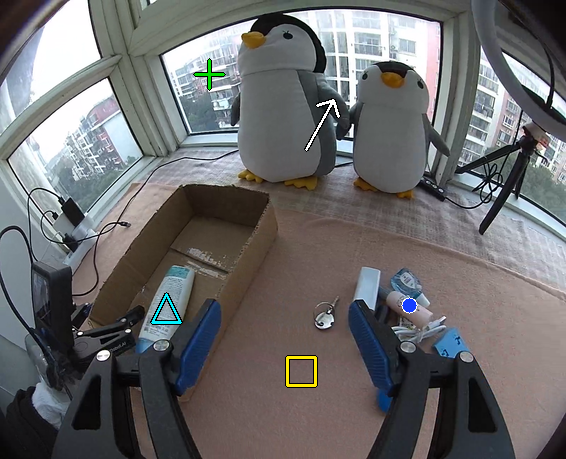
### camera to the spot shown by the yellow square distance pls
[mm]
195 millimetres

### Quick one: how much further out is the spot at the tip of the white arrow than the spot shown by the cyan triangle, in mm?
46 millimetres

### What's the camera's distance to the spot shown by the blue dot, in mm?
186 millimetres

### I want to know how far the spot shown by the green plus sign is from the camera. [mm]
385 millimetres

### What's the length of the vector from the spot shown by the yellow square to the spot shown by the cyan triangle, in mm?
163 millimetres

